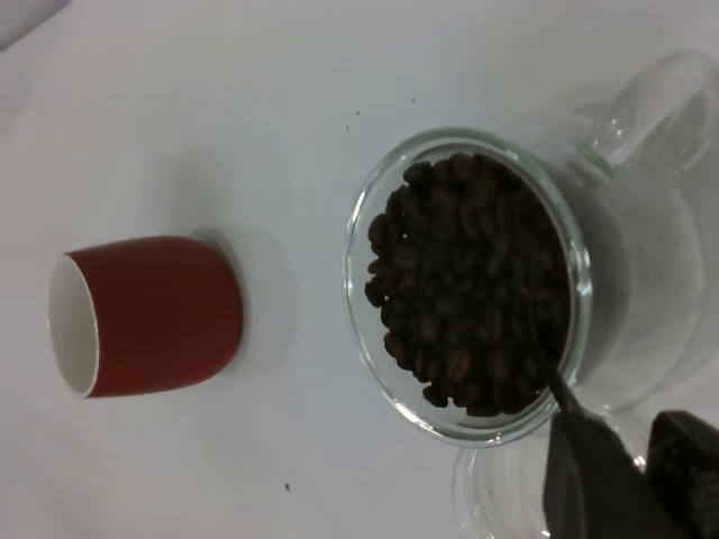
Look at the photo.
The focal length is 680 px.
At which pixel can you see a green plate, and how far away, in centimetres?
I can't answer that: there isn't a green plate in the photo.
Check whether the distance from the camera to the beans at (472, 292) exceeds 30 centimeters. (yes/no)
no
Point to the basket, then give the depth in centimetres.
This photo doesn't show any basket.
